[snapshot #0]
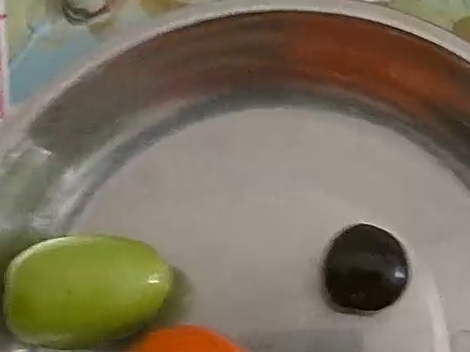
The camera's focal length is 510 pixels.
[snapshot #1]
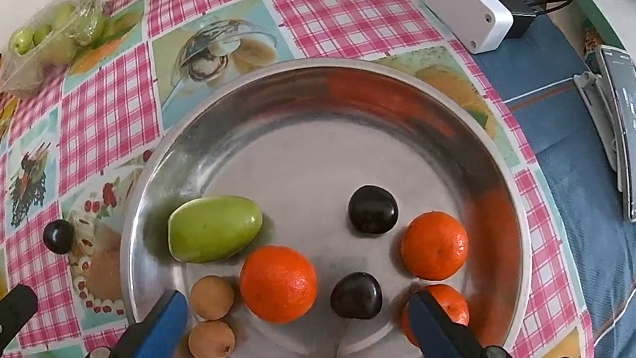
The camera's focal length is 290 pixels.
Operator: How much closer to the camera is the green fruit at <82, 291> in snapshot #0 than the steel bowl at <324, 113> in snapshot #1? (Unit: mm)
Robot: 39 millimetres
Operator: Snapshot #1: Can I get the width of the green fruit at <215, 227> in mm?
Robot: 35 millimetres
